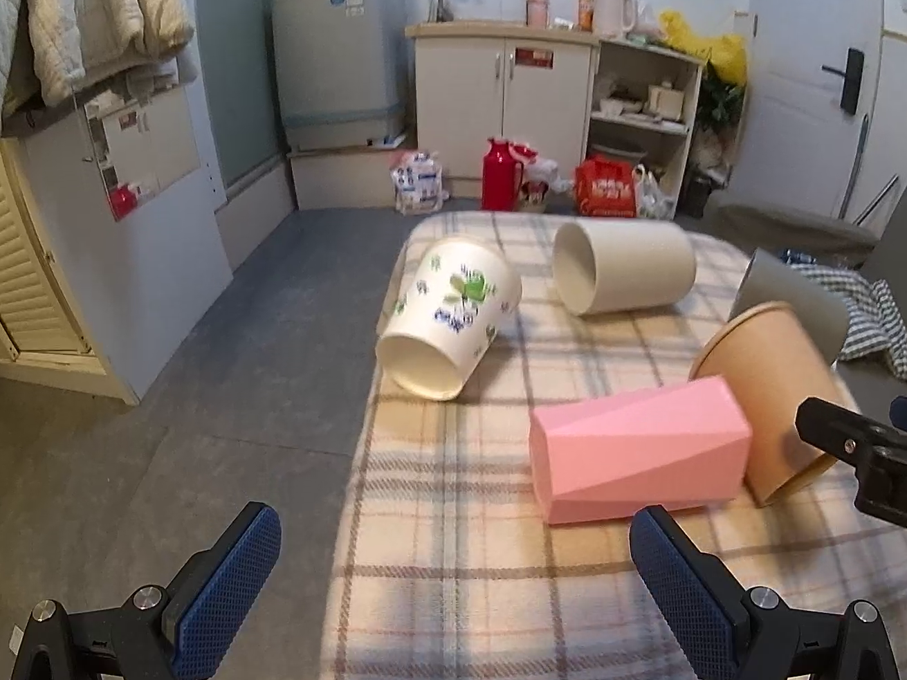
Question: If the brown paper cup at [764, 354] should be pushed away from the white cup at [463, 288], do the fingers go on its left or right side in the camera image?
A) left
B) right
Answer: A) left

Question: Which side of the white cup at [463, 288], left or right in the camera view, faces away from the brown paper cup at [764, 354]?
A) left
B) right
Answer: A) left

